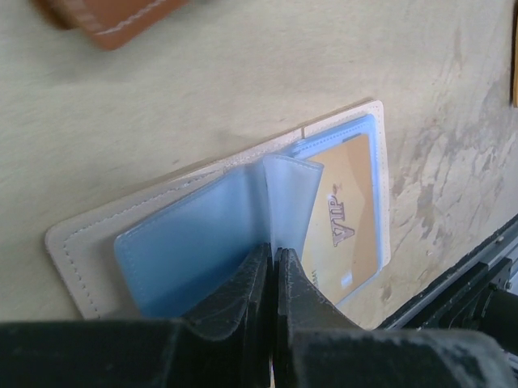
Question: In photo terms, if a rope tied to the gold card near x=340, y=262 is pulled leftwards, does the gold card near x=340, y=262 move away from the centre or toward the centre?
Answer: toward the centre

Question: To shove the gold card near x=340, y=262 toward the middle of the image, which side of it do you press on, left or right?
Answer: right

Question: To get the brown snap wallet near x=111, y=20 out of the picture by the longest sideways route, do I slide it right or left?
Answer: right

